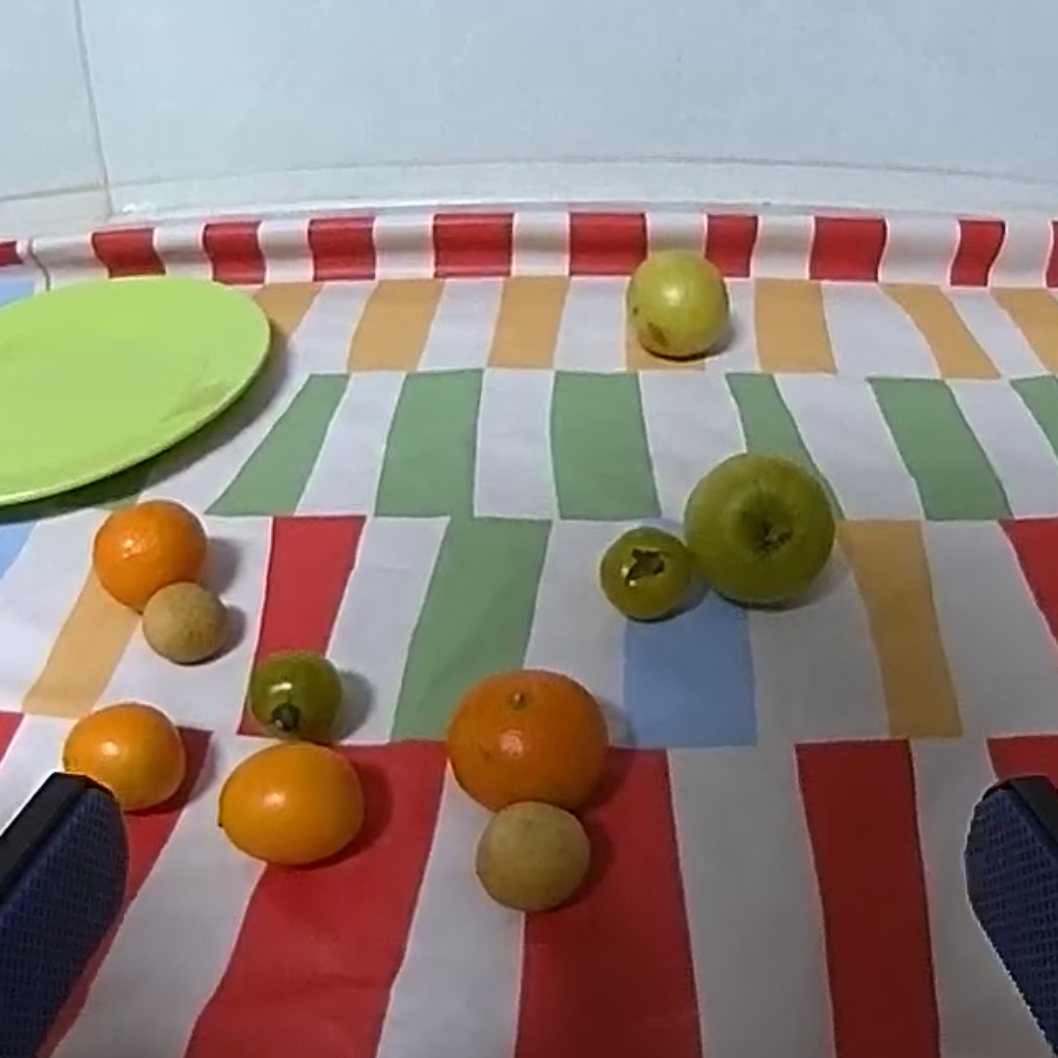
Q1. Is the yellow-green guava slimmer than 2 cm?
A) No
B) Yes
A1. A)

Q2. When the yellow-green guava is moved over to the round green apple, does it end up farther from the camera or closer to it?
A) closer
B) farther
A2. A)

Q3. To get to the round green apple, does the yellow-green guava need to travel up or down in the frame?
A) up
B) down
A3. B)

Q4. what sideways direction should the round green apple move in to be centred in the image horizontally?
A) right
B) left
A4. B)

